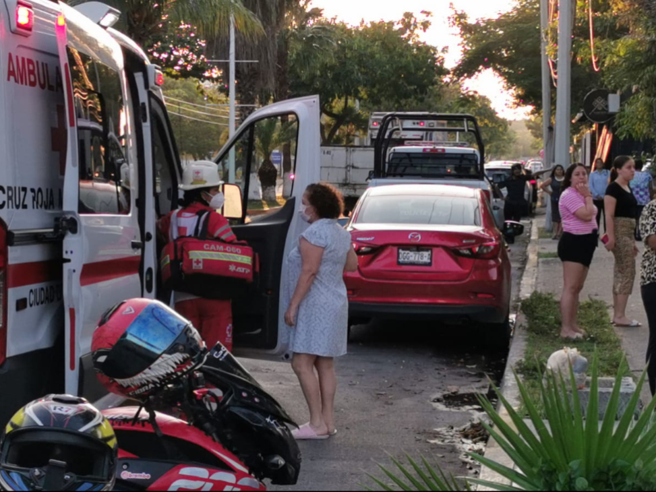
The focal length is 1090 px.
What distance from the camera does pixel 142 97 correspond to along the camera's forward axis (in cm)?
632

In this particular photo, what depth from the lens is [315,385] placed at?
6648mm

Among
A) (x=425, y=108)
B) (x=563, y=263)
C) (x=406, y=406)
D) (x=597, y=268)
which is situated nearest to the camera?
(x=406, y=406)

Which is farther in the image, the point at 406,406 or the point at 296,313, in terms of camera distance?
the point at 406,406

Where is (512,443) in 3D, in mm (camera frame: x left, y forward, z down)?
(-582, 3460, 626)

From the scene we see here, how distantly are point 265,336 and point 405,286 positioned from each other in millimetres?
2756

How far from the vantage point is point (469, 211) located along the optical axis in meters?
10.3

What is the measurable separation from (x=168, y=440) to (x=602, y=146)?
88.8ft

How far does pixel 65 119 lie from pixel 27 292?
91 cm

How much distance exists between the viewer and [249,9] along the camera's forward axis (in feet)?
93.4

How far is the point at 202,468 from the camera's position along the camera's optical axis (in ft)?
10.6

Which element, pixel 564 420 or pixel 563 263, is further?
pixel 563 263

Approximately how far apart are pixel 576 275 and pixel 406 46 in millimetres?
45622

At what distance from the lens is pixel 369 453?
638cm

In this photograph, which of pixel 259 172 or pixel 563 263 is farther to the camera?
pixel 563 263

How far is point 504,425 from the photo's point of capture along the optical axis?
344 centimetres

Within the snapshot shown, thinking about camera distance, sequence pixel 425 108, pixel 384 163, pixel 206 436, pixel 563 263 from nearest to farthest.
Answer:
pixel 206 436 → pixel 563 263 → pixel 384 163 → pixel 425 108

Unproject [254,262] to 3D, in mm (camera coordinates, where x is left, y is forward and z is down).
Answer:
(449, 6653, 101)

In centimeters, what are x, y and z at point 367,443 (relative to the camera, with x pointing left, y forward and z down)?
(-24, 662, 120)

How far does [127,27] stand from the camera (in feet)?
52.7

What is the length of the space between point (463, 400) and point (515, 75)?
127 feet

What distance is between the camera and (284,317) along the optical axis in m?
6.59

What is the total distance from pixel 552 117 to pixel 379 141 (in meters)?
26.2
